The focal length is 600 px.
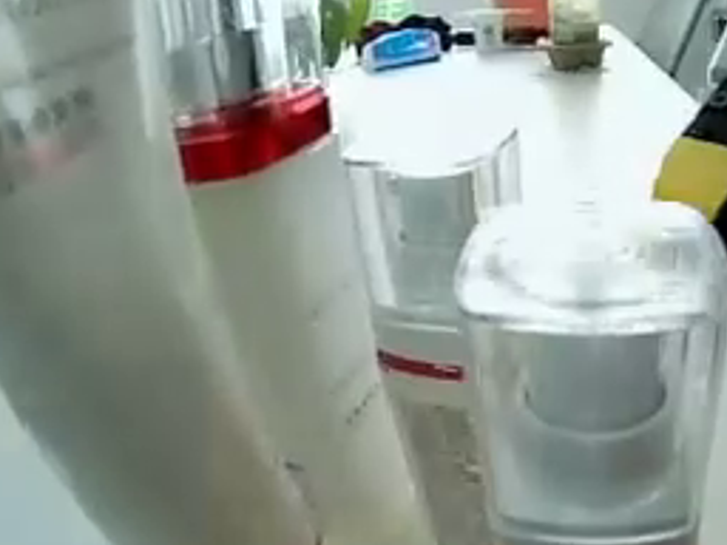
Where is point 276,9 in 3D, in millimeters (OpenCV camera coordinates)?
(-23, -57, 124)

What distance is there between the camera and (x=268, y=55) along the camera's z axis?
124mm

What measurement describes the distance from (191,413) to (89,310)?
1.08 inches

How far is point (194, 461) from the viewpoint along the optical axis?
10.1cm

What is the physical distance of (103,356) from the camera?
86 mm

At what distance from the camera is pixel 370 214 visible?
0.343 ft

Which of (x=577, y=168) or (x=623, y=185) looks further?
(x=577, y=168)

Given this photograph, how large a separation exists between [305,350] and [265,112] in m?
0.05

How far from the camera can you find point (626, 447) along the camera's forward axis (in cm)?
5.5

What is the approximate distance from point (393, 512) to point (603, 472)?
0.13 metres

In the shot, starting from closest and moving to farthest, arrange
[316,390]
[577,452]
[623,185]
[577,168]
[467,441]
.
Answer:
[577,452] → [467,441] → [316,390] → [623,185] → [577,168]

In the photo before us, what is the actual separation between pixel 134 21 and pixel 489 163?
2.69 inches

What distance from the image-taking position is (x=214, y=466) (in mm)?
105

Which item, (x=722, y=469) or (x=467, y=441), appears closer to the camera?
(x=467, y=441)

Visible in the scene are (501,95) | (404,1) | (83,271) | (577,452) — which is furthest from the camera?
(404,1)

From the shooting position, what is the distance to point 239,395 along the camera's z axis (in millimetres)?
114

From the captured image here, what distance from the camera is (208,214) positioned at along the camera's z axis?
0.12 m

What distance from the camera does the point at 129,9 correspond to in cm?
9.1

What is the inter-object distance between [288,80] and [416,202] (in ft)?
0.16

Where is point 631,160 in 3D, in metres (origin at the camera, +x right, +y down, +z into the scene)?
(0.210, -0.093, 0.441)

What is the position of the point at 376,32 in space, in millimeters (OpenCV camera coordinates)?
(-2, -487, 1176)

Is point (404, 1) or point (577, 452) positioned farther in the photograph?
point (404, 1)
